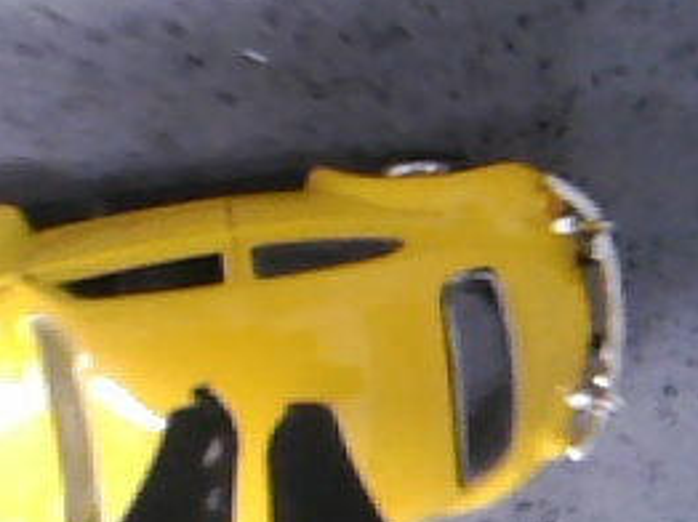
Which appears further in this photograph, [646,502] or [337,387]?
[646,502]

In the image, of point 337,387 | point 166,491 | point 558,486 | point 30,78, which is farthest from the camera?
point 558,486

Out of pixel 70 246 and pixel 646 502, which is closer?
pixel 70 246

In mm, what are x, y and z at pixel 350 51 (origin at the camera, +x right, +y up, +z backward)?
(0, 29, -183)

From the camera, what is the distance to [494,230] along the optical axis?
166 mm

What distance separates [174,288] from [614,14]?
0.246 ft

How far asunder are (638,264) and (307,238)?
58 mm

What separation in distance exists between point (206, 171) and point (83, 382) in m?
0.043

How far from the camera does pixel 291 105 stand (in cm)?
18.3

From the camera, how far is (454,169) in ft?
0.616

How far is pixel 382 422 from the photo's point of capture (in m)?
0.158

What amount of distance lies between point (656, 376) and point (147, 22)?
0.298 ft

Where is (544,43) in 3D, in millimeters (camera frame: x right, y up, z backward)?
(28, 31, -186)

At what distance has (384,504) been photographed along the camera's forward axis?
160 millimetres

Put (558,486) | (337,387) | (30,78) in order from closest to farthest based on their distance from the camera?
1. (337,387)
2. (30,78)
3. (558,486)

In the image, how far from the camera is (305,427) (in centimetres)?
11.0

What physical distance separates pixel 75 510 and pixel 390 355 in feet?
0.137

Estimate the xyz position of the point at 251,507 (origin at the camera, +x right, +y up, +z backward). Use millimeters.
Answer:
(-8, -19, -102)

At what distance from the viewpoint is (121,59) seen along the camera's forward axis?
17.9 centimetres

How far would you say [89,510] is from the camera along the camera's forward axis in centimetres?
15.7

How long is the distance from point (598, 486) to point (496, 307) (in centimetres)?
5.0

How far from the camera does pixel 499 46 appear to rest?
18.5 centimetres
